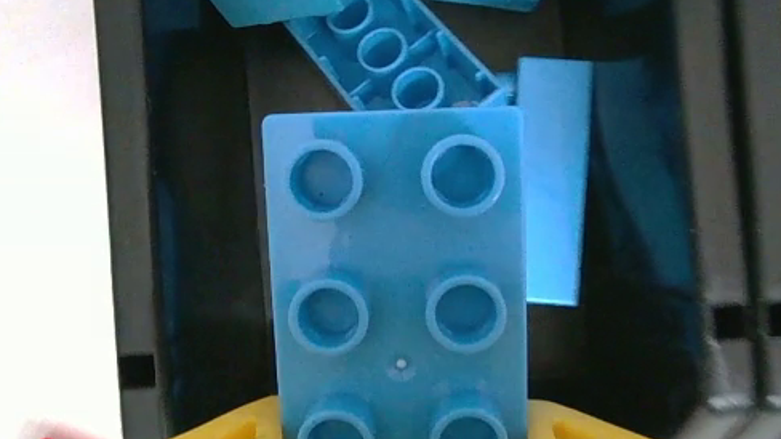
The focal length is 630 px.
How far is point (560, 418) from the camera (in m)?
0.08
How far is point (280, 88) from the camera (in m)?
0.19
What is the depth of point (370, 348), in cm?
7.6
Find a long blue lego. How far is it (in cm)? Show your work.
Position in the image: (396, 204)
Edges: (277, 353), (525, 346)
Span in the image = √((525 − 277)² + (353 − 346)²) = 248 px
Actual span ≈ 3.0 cm
Distance = focal length × actual span ÷ span in the image = 630 × 3.0 ÷ 248 = 7.6 cm
